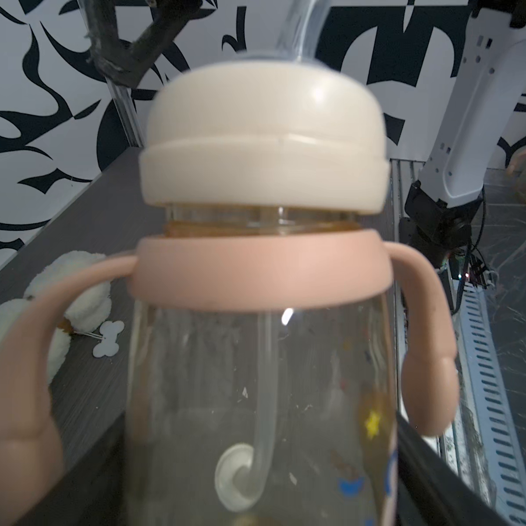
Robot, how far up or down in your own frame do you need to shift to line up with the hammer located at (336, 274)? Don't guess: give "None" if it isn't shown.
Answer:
None
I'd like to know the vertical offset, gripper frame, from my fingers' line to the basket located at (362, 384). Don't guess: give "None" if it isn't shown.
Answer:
None
